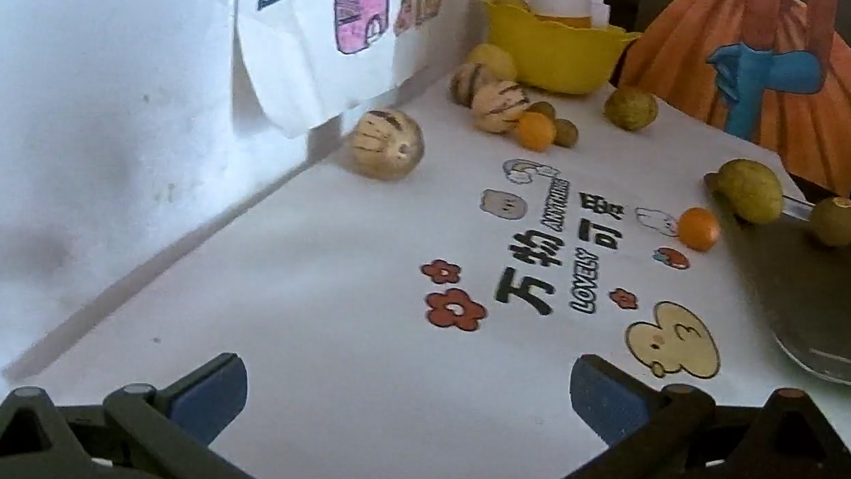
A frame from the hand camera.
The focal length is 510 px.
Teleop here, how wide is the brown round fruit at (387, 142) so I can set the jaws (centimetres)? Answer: 5.1
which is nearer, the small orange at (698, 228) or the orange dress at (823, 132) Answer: small orange
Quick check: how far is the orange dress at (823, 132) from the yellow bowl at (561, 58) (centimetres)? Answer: 70.0
